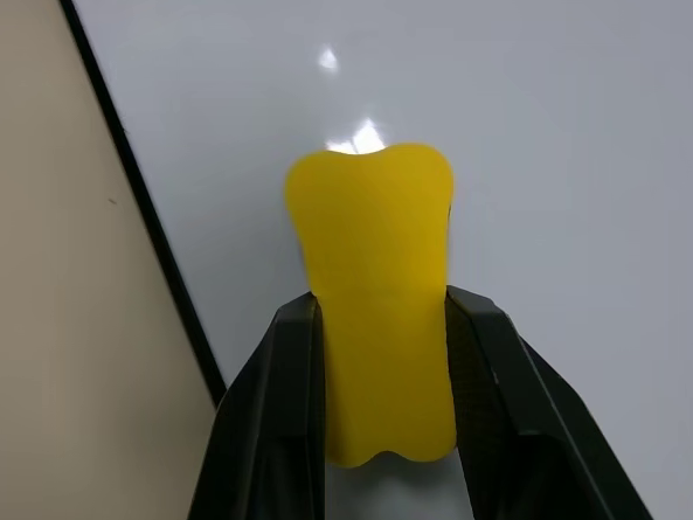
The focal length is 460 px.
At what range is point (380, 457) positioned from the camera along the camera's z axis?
0.343 ft

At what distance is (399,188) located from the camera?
9.7 cm

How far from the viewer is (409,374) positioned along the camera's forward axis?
0.09m

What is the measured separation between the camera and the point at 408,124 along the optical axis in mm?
122

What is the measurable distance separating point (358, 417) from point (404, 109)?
8.0 cm

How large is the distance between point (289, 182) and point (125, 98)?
67mm

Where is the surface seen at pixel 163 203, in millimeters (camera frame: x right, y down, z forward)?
(-49, -15, 121)

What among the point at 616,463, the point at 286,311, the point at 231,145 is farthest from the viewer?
the point at 231,145

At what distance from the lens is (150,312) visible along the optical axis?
0.371ft

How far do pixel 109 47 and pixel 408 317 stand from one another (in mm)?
119

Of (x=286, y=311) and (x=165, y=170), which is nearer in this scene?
(x=286, y=311)

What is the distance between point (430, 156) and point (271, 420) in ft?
0.21

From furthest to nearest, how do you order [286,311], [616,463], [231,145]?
[231,145]
[286,311]
[616,463]

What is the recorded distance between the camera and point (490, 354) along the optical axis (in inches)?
2.83

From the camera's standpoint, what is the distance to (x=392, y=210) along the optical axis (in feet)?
0.31

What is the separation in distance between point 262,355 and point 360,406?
0.083 feet

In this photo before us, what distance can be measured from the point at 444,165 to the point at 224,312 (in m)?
0.06

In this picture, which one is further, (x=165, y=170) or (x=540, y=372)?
(x=165, y=170)

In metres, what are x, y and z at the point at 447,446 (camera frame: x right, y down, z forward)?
(0.019, 0.036, 0.088)

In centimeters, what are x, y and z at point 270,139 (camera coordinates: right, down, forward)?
(-2.0, -3.2, 12.3)

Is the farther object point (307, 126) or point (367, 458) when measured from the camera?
point (307, 126)

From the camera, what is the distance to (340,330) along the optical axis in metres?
0.09

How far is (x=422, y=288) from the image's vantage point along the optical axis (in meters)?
0.09
